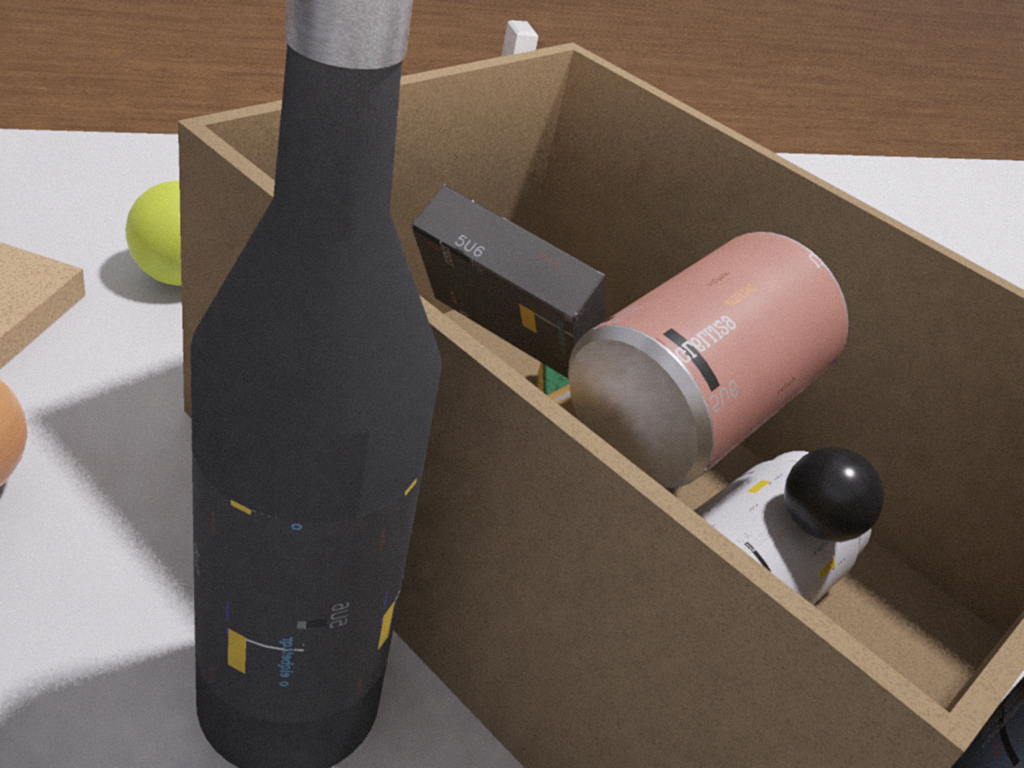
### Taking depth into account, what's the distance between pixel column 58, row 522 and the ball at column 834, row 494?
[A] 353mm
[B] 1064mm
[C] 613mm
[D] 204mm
[A]

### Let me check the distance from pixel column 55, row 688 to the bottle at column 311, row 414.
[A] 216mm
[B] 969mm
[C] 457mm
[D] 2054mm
[A]

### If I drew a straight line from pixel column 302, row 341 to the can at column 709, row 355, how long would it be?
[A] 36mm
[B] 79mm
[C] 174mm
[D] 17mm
[C]

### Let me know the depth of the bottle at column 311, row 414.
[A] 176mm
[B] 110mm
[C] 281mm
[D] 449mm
[C]

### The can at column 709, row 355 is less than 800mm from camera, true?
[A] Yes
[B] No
[A]

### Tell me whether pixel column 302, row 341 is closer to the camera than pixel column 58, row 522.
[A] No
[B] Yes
[B]

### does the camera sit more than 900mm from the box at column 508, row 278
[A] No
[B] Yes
[A]

